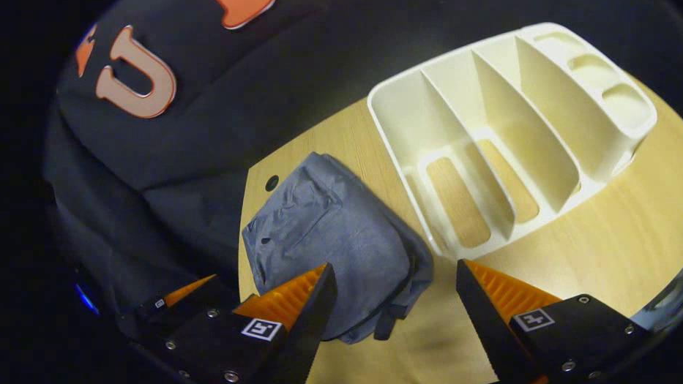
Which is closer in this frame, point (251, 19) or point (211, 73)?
point (251, 19)

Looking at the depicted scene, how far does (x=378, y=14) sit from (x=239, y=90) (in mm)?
332

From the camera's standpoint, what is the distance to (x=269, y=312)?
0.320ft

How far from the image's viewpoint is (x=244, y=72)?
396 mm

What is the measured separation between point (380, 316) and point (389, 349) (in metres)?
0.10

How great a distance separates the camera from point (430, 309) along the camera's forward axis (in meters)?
0.30

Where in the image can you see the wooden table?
(619,235)

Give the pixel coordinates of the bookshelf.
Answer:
[502, 132]

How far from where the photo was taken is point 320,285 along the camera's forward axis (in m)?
0.13

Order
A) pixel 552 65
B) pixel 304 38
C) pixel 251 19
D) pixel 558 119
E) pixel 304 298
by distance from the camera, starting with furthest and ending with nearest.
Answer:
pixel 304 38 → pixel 251 19 → pixel 558 119 → pixel 552 65 → pixel 304 298

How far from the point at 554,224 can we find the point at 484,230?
11.4 cm

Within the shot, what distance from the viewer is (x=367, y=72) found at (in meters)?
0.47

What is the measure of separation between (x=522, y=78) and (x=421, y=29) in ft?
0.84

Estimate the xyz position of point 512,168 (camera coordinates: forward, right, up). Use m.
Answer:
(0.300, 0.268, 0.038)

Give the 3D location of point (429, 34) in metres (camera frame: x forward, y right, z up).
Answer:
(0.378, 0.175, 0.394)

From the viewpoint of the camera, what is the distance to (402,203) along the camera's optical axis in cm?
38.6

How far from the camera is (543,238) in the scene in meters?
0.24

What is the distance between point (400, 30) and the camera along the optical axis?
367mm

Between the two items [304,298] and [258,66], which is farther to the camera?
[258,66]
